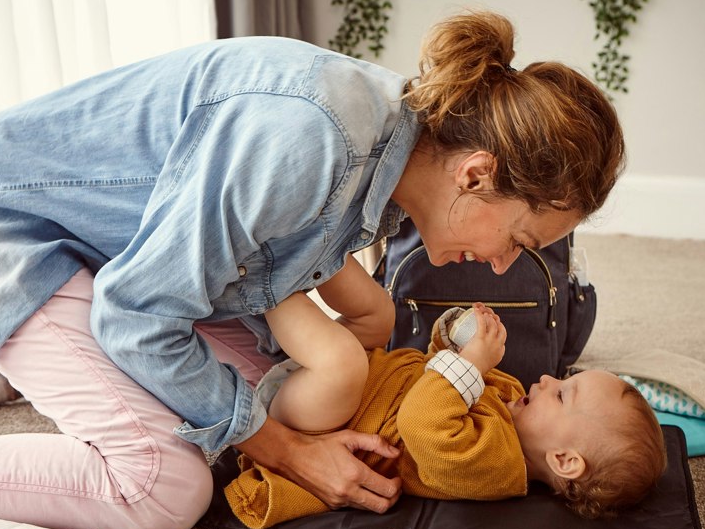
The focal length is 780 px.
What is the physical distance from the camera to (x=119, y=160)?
1.07 metres

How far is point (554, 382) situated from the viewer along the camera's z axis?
126cm

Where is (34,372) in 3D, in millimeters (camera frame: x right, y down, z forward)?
(-446, 151, 1093)

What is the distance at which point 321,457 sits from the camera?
113 cm

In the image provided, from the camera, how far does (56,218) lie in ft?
3.63

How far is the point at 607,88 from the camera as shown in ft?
9.25

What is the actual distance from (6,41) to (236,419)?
47.2 inches

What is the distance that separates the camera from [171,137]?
3.41 ft

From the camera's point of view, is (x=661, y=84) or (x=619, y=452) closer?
(x=619, y=452)

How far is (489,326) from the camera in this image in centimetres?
127

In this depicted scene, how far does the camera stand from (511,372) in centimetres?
147

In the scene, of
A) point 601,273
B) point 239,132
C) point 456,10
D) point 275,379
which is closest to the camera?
point 239,132

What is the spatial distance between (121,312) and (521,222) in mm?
544

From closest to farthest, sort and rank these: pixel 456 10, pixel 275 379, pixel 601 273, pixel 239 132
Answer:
pixel 239 132 → pixel 275 379 → pixel 601 273 → pixel 456 10

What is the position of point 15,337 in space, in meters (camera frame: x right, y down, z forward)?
(-0.47, 0.10, 1.09)

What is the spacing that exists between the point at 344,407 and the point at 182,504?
27 cm

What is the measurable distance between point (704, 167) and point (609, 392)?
75.7 inches

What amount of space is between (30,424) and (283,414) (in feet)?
1.83

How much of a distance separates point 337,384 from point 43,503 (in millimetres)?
432

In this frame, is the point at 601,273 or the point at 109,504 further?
the point at 601,273

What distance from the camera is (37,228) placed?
112 centimetres

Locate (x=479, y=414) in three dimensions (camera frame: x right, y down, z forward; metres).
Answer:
(0.19, 0.23, 1.19)
